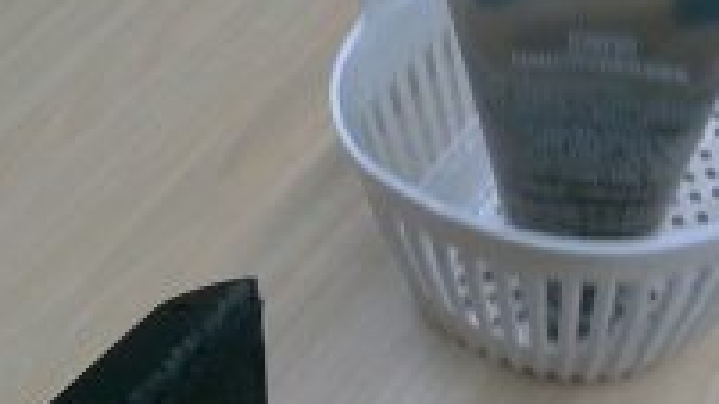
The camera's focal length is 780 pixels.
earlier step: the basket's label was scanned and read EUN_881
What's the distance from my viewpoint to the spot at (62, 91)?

~35 centimeters

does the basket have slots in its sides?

yes, it does

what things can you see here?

a white plastic basket with a greyish tube in it, on a light wood-look surface, plus a dark gripper tip at the bottom edge.

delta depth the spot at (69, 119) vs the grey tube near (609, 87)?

~19 centimeters

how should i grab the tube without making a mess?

grip it gently, don't squeeze hard

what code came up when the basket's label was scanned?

EUN_881

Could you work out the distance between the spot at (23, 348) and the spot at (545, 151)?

~20 centimeters

